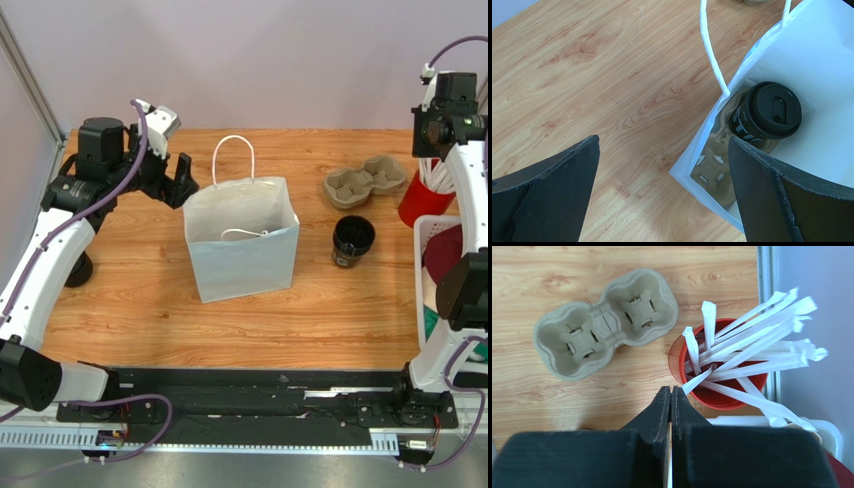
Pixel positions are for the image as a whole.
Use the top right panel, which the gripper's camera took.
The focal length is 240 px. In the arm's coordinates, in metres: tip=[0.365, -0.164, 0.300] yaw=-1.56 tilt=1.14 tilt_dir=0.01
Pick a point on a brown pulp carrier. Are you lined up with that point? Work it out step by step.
Brown pulp carrier: at (712, 163)
Going straight down, the gripper lands at: (663, 166)
Error right in the picture ≈ 0.090 m
Error up in the picture ≈ 0.007 m
Picture right, in the arm's axes = (cos(yaw), sin(yaw)) = (cos(-1.56), sin(-1.56)) = (0.011, -1.000)
Picture up, in the arm's axes = (-sin(yaw), cos(yaw)) = (1.000, 0.011)
Move = error right × picture right + error up × picture up = 0.090 × (0.011, -1.000) + 0.007 × (1.000, 0.011) = (0.008, -0.090) m
Goal = tip + move = (0.365, -0.164) + (0.008, -0.090) = (0.373, -0.254) m
Distance to move = √(0.008² + (-0.090)²) = 0.090 m
Lined up (within 0.02 m)? 0.090 ≥ 0.02, so no
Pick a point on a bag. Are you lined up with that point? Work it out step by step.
Bag: at (843, 73)
Going straight down, the gripper lands at: (663, 166)
Error right in the picture ≈ 0.206 m
Error up in the picture ≈ 0.096 m
Picture right, in the arm's axes = (cos(yaw), sin(yaw)) = (cos(-1.56), sin(-1.56)) = (0.011, -1.000)
Picture up, in the arm's axes = (-sin(yaw), cos(yaw)) = (1.000, 0.011)
Move = error right × picture right + error up × picture up = 0.206 × (0.011, -1.000) + 0.096 × (1.000, 0.011) = (0.098, -0.205) m
Goal = tip + move = (0.365, -0.164) + (0.098, -0.205) = (0.463, -0.369) m
Distance to move = √(0.098² + (-0.205)²) = 0.227 m
Lined up (within 0.02 m)? 0.227 ≥ 0.02, so no
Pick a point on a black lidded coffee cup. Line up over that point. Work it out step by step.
Black lidded coffee cup: at (767, 112)
Going straight down, the gripper lands at: (663, 166)
Error right in the picture ≈ 0.147 m
Error up in the picture ≈ 0.069 m
Picture right, in the arm's axes = (cos(yaw), sin(yaw)) = (cos(-1.56), sin(-1.56)) = (0.011, -1.000)
Picture up, in the arm's axes = (-sin(yaw), cos(yaw)) = (1.000, 0.011)
Move = error right × picture right + error up × picture up = 0.147 × (0.011, -1.000) + 0.069 × (1.000, 0.011) = (0.071, -0.146) m
Goal = tip + move = (0.365, -0.164) + (0.071, -0.146) = (0.436, -0.310) m
Distance to move = √(0.071² + (-0.146)²) = 0.162 m
Lined up to begin with (within 0.02 m)? 0.162 ≥ 0.02, so no
